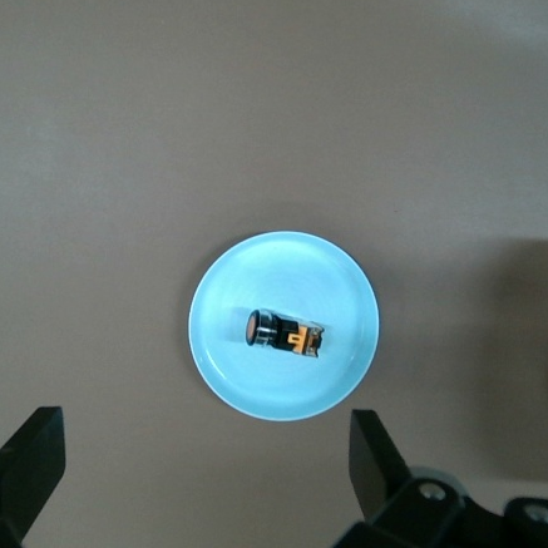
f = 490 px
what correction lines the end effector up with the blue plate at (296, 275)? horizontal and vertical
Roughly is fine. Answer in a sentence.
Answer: Depth aside, aligning with the blue plate needs a move of 0.07 m right and 0.01 m up.
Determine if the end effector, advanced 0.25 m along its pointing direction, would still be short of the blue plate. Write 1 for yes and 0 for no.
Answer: 1
